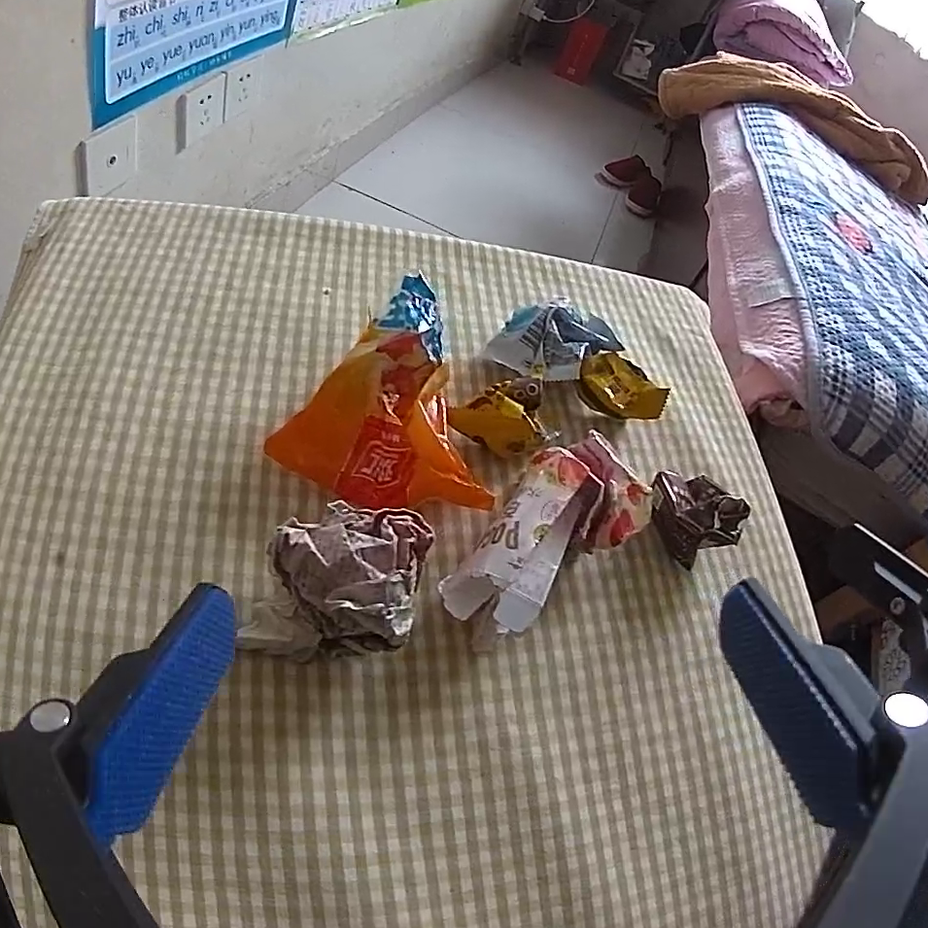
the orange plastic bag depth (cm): 30.0
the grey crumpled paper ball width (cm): 6.1
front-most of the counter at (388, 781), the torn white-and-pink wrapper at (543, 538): counter
